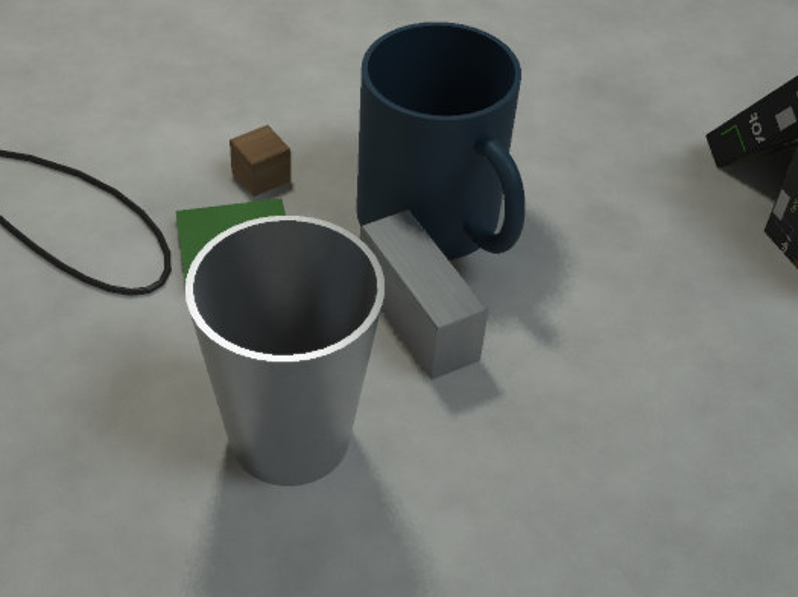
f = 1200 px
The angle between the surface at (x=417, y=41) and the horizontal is 90 deg.
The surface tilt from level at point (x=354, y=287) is 83 deg.
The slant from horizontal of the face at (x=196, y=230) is 0 deg.
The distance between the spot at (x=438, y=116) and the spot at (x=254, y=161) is 12.6 centimeters.
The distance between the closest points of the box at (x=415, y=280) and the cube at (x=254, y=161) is 8.3 centimeters.
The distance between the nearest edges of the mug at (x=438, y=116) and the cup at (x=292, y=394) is 9.1 centimeters.
